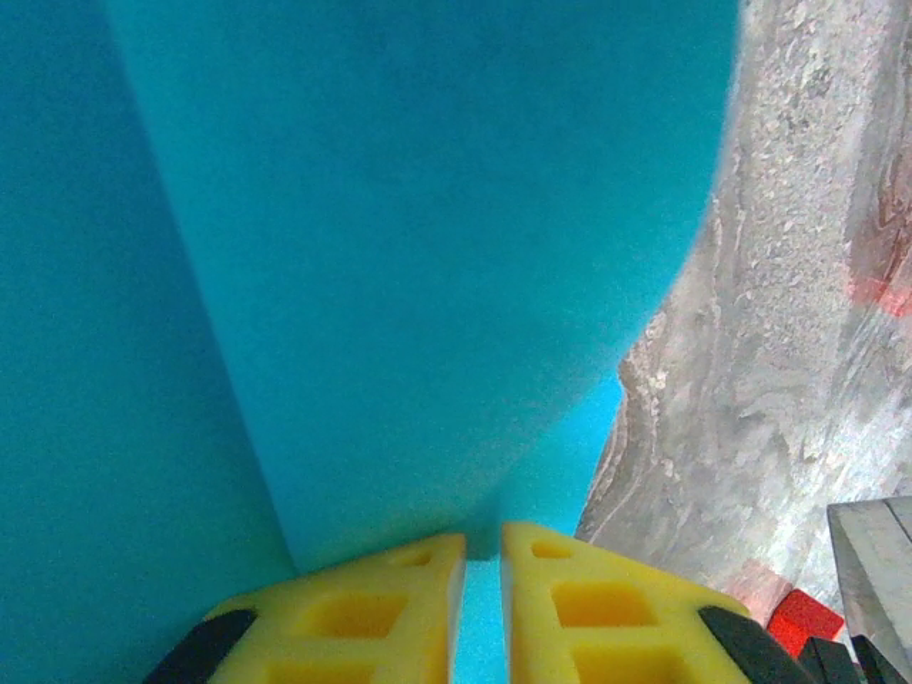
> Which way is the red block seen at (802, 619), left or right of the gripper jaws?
Right.
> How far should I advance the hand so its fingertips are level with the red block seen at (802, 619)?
About 0.162 meters.
